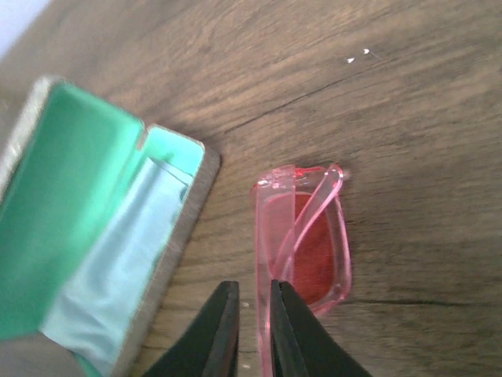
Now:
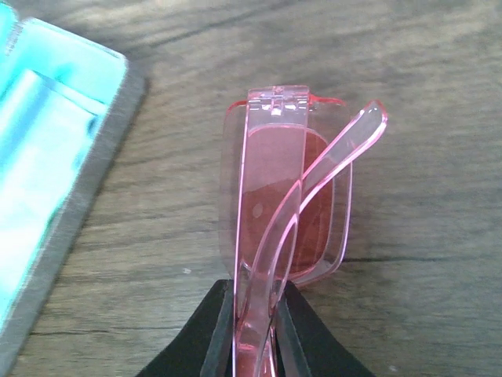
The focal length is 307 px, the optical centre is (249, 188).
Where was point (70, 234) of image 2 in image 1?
[168, 272]
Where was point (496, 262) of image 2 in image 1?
out of view
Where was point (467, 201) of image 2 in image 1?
[485, 249]
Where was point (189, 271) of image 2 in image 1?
[248, 305]
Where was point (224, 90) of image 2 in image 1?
[274, 161]
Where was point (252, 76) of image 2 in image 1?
[294, 148]
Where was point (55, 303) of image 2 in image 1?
[157, 325]
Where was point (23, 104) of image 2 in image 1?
[144, 181]
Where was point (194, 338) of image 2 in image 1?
on the gripper
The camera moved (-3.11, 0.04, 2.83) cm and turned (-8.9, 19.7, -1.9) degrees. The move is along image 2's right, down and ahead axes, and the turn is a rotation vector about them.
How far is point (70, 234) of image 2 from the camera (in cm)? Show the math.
Match in image 1: (168, 272)
Lens distortion: small
With the camera's turn undone = (168, 272) rotated by (8.9, -19.7, 1.9) degrees = (41, 227)
Parallax in x = 41 - 70 = -29 px
Pixels from centre = 41 - 249 = -208 px
Depth = (focal length · move right - pixels from centre · move ahead) / parallax = (307 · (-3.11) - (-208) · 2.83) / (-29) = (-954.77 - (-588.64)) / (-29) = -366.13 / (-29) = 12.6 cm
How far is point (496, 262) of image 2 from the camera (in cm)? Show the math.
Match in image 1: out of view, so can't triangulate
Depth ≈ 9.6 cm
